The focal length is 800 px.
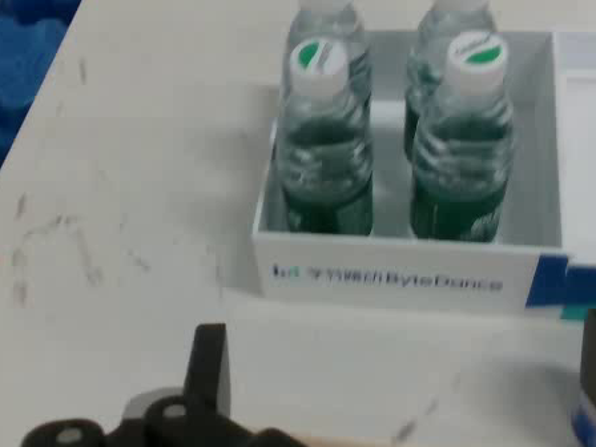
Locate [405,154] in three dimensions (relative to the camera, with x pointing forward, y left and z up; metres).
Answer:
(0.598, -0.079, 0.051)

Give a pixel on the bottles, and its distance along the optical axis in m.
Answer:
[460, 162], 0.469 m

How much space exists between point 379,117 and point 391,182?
69mm

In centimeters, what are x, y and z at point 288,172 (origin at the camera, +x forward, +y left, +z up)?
(48.9, 0.6, 3.1)

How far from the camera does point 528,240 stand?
575 mm

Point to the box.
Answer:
[402,274]

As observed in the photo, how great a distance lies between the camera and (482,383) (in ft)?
1.715

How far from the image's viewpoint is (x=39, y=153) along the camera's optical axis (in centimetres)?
67.7

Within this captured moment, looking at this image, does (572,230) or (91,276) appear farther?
(91,276)

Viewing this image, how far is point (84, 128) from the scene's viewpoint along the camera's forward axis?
0.689m

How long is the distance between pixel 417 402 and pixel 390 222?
0.142m

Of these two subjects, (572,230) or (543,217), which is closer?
(572,230)

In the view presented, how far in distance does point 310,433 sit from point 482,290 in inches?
5.68

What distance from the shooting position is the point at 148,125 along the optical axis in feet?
2.244

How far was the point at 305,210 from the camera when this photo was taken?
50.9 centimetres

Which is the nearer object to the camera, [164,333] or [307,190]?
[307,190]

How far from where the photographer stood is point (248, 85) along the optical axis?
701 millimetres

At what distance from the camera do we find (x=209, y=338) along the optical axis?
0.167 metres

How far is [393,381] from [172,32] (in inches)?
15.78
